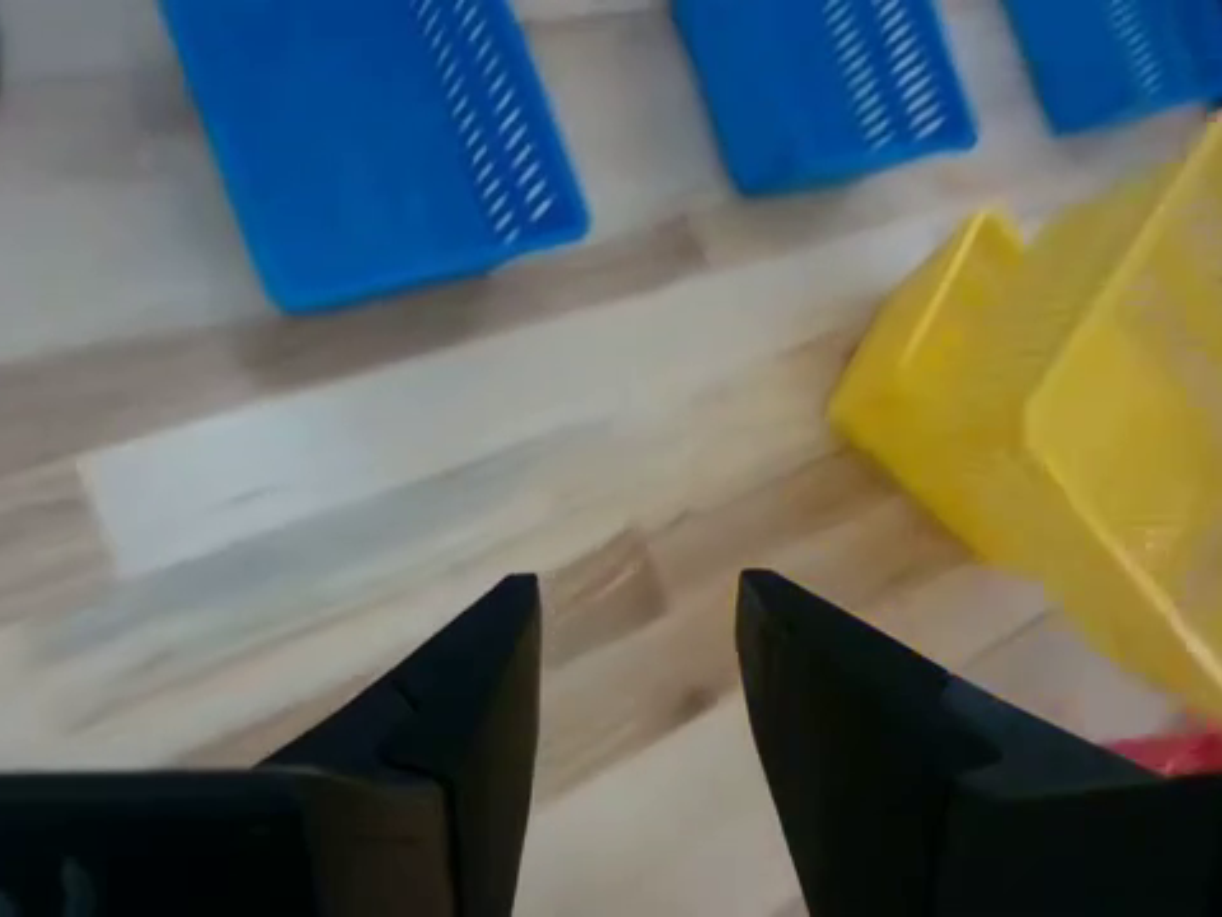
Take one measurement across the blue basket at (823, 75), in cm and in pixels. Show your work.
Physical size ≈ 11.7 cm
Edge pixels: (709, 104), (942, 42)
Size in pixels = √((942 − 709)² + (104 − 42)²) = 241 px
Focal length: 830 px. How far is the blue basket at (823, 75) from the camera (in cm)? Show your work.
Depth = focal length × physical size ÷ size in pixels = 830 × 11.7 ÷ 241 = 40.3 cm
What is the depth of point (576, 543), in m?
0.326
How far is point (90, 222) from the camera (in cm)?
27.3
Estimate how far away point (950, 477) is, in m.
0.354
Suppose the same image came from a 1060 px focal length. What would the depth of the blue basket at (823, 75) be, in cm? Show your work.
Depth = focal length × physical size ÷ size in pixels = 1060 × 11.7 ÷ 241 = 51.5 cm
